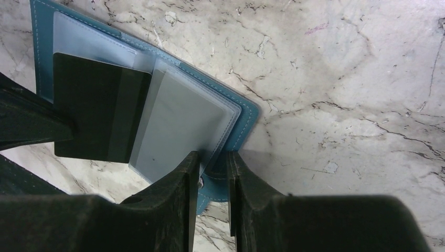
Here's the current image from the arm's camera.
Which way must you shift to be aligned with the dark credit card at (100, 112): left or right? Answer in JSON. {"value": "left"}
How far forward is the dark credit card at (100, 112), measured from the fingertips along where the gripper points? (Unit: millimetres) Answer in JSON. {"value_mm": 25}
